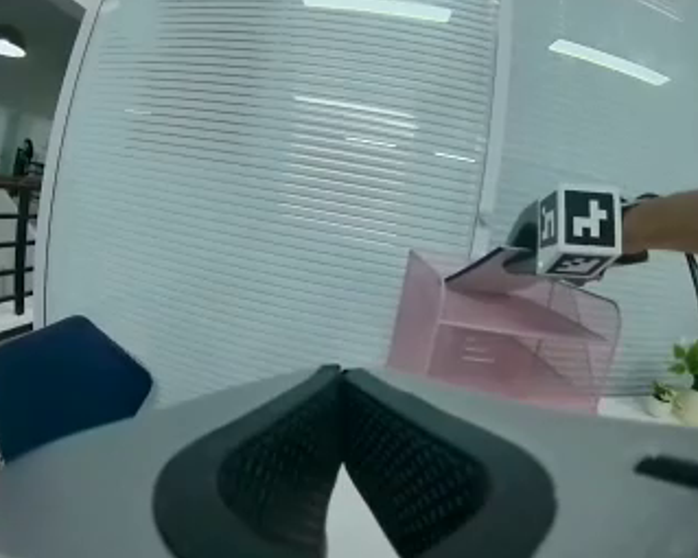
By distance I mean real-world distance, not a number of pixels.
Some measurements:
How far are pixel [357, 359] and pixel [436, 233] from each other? 12.8 in.
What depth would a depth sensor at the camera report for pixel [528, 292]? 21.7 in.
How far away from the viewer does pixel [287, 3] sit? 24.1 in.
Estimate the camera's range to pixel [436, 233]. 26.8 in.
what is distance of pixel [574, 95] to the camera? 23.9 in.
